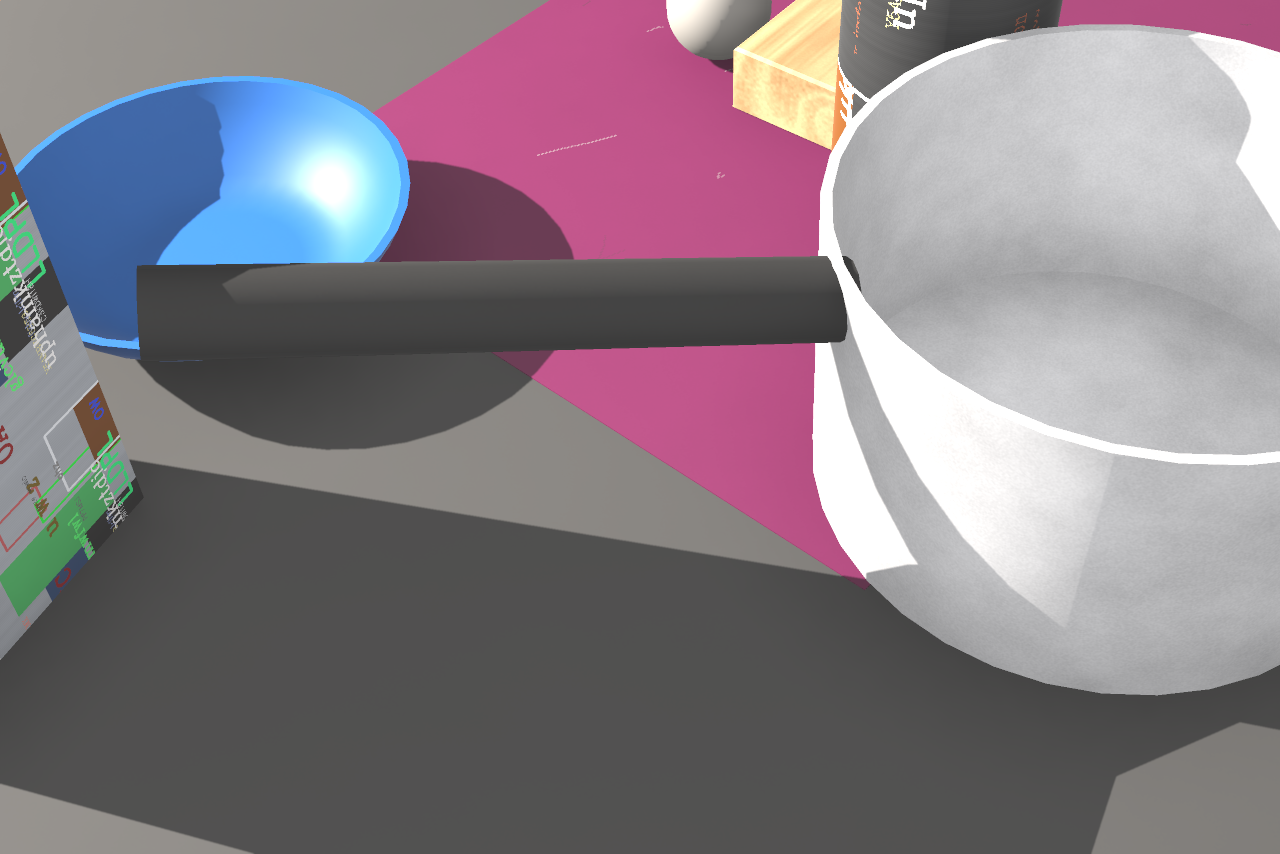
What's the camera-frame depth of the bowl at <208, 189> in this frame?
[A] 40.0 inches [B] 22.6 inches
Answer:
B
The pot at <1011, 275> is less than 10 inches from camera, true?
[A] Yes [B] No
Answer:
B
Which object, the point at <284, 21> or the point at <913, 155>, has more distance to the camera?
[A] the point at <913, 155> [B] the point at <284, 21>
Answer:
B
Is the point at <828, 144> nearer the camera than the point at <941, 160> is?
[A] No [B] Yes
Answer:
A
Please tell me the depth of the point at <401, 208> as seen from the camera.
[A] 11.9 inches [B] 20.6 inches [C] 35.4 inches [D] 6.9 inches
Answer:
B
